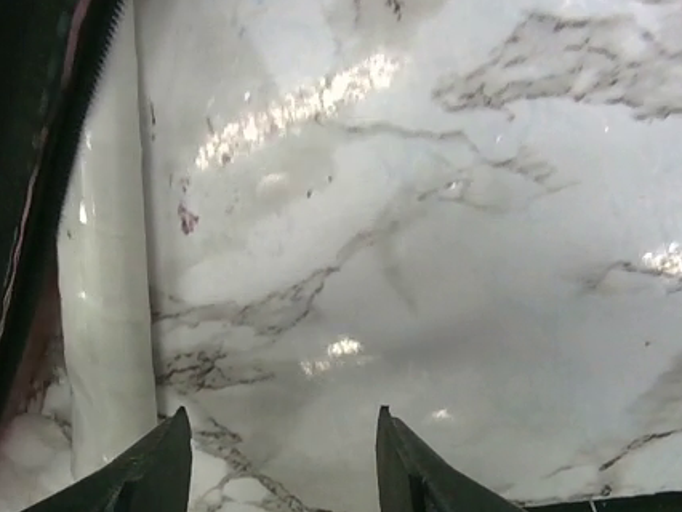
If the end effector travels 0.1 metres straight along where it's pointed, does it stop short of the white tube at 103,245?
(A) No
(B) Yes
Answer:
(A) No
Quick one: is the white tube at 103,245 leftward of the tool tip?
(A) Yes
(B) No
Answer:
(A) Yes
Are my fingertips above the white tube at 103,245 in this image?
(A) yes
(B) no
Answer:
(B) no
